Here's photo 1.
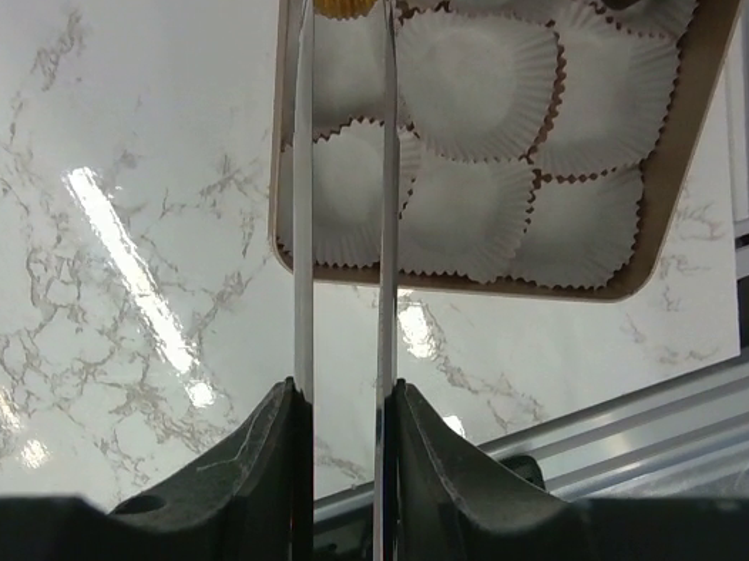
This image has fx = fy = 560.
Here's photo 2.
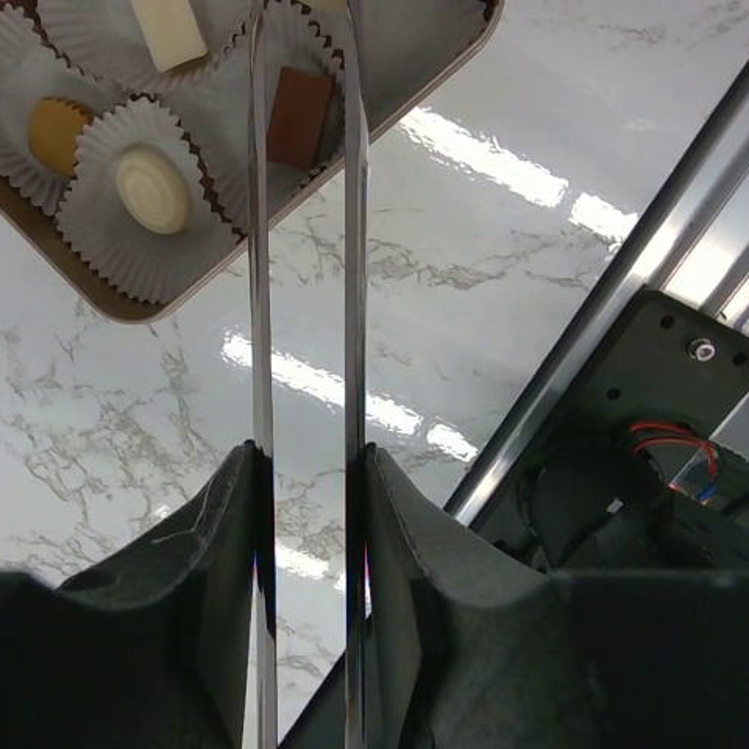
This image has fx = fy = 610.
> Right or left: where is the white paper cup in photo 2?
left
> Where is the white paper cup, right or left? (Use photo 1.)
right
